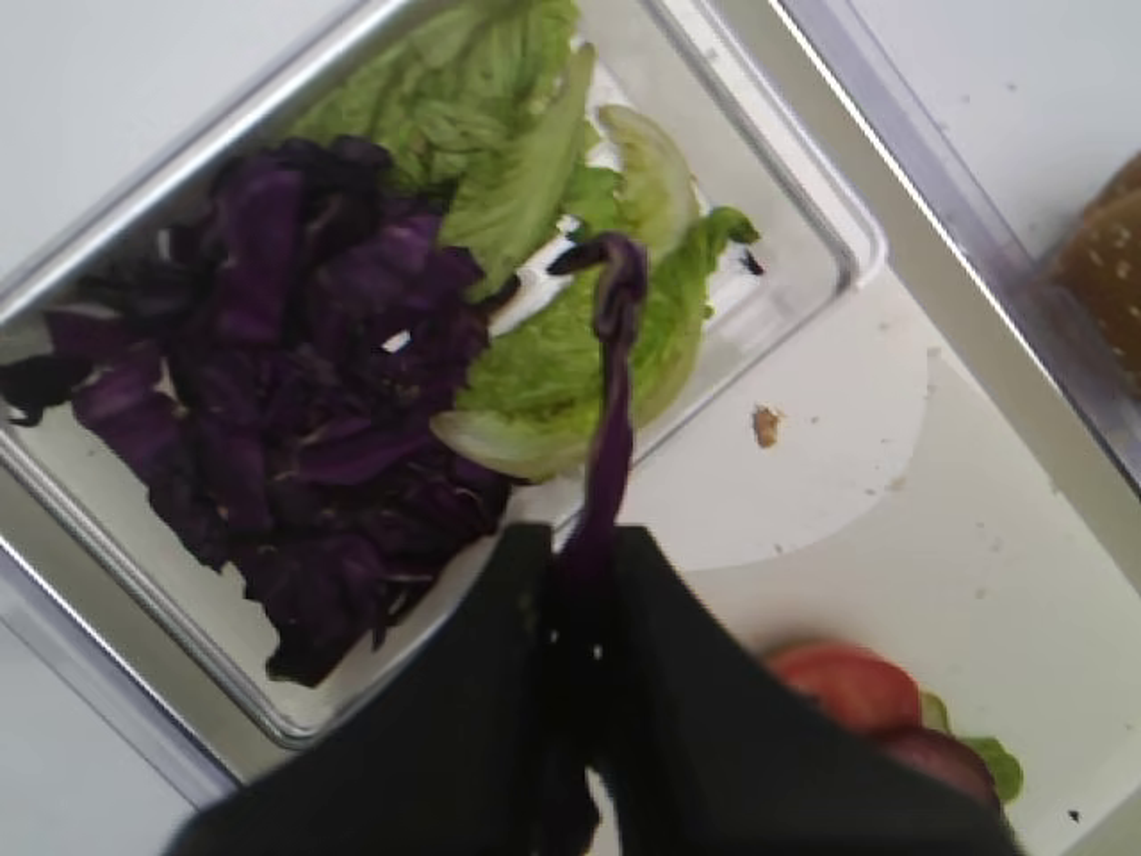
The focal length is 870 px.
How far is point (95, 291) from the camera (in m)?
0.225
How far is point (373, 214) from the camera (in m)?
0.235
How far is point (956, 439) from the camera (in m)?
0.280
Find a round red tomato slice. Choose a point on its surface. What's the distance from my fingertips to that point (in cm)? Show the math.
Where the fingertips would meet: pixel (579, 587), depth ≈ 12.1 cm
Round red tomato slice: pixel (858, 687), depth ≈ 25.1 cm
Forward = object depth - fingertip depth = 25.1 - 12.1 = 13.0 cm
Right of the fingertips ≈ 8.1 cm
Down from the fingertips ≈ 5.8 cm
Straight-line distance = sqrt(forward^2 + right^2 + down^2) = sqrt(13.0^2 + 8.1^2 + 5.8^2) = 16.4 cm
